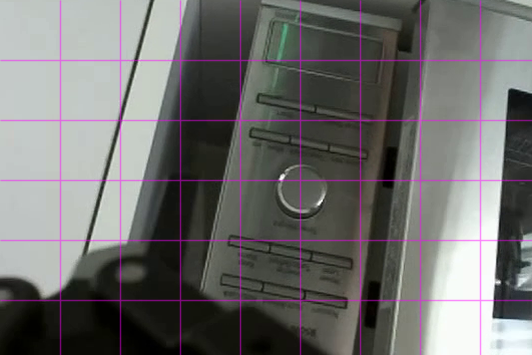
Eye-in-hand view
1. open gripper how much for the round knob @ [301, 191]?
Close to 2.9 centimetres.
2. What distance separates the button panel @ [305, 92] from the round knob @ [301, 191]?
5.9 centimetres
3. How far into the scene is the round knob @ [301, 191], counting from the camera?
It's 39.4 centimetres away.
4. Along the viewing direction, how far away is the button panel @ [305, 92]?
41.7 centimetres, roughly.
